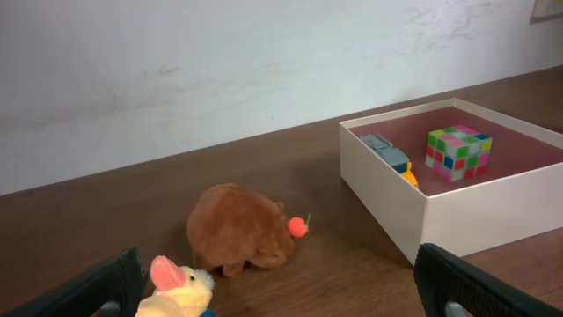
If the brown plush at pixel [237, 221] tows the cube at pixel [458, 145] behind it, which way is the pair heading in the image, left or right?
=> Left.
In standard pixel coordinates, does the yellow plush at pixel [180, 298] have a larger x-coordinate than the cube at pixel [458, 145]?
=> No.
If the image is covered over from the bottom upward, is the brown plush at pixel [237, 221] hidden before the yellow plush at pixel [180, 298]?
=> No.
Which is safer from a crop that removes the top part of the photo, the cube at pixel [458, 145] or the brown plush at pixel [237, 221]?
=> The brown plush.
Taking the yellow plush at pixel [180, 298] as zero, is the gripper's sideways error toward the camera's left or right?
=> Right.
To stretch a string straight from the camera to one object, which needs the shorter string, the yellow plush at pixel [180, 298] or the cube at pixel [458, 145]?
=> The yellow plush.
